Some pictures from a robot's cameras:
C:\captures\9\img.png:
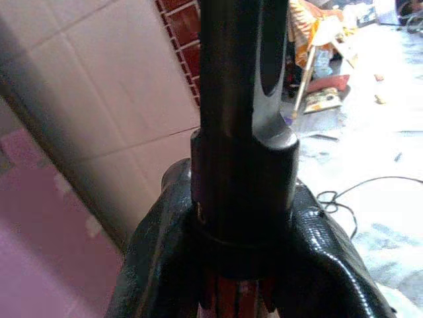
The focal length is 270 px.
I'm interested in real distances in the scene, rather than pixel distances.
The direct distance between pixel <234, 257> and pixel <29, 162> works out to 50.5 cm.
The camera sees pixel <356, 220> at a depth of 108.5 cm.
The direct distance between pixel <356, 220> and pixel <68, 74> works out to 111.5 cm.
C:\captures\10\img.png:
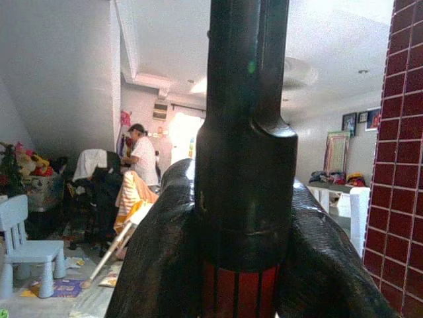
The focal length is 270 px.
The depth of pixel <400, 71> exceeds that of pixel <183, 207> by 52.0 cm.
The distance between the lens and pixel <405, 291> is 52.4 cm.
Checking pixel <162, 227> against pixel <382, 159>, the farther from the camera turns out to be pixel <382, 159>.
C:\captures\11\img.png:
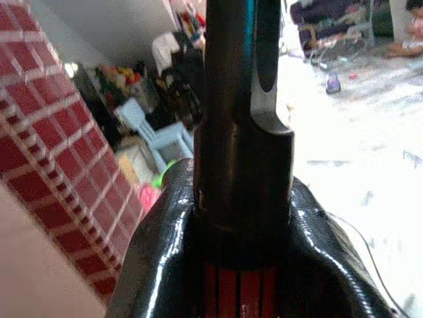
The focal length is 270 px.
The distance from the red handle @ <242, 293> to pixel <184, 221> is 2.1 cm.
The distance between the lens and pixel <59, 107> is 42.7 cm.
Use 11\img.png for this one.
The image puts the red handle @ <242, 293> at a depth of 6.1 cm.
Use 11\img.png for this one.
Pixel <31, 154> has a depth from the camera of 35.5 cm.
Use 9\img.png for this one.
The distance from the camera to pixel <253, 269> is 6.1 cm.
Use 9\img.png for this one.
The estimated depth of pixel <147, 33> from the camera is 45.1 cm.
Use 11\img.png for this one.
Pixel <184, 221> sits 6.0 cm from the camera.
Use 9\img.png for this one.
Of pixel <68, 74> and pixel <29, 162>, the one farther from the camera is pixel <68, 74>.
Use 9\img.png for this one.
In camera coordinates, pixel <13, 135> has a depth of 44.6 cm.
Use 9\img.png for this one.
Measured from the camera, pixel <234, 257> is 5.9 cm away.
